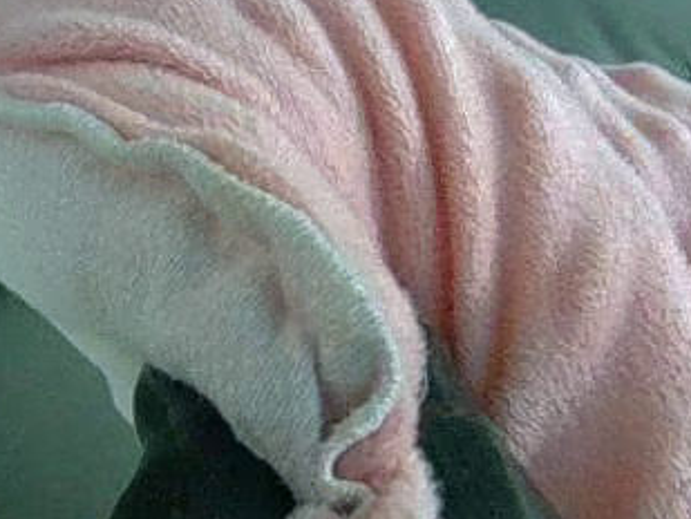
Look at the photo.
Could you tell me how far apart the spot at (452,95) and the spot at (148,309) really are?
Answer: Roughly 46 millimetres
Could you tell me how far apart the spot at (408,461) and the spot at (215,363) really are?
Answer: Roughly 18 millimetres
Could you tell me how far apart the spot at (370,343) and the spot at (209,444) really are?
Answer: Roughly 14 millimetres
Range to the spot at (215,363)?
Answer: Roughly 72 millimetres
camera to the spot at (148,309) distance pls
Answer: Roughly 80 millimetres
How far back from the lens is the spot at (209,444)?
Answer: Roughly 68 millimetres
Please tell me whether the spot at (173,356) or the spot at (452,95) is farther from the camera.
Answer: The spot at (452,95)
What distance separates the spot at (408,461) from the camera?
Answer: Roughly 64 millimetres
